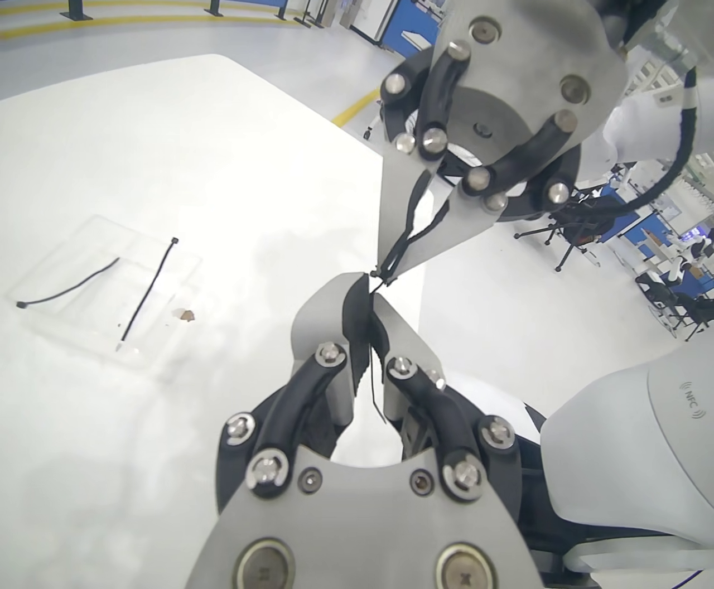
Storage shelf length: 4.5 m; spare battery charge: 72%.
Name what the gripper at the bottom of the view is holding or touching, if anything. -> A thin black cable tie.
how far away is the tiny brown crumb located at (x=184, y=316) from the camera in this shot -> 234 mm
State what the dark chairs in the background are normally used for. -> They are normally used for sitting on.
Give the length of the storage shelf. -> The storage shelf is 4.5 m long.
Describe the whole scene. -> Two robot grippers with grey and black fingers meet near the edge of a white table, with thin black strips between them. A clear plastic piece with two more black strips lies on the left of the table. Behind it is a bright indoor workspace with a pale floor, yellow lines and dark chairs.
